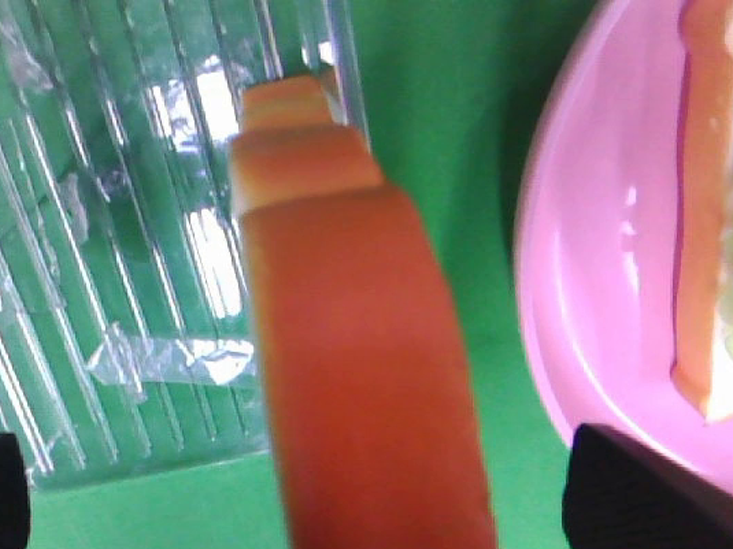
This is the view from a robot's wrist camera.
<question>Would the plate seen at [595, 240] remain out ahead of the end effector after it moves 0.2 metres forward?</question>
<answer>Nope</answer>
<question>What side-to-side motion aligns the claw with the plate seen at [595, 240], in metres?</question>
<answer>0.084 metres right</answer>
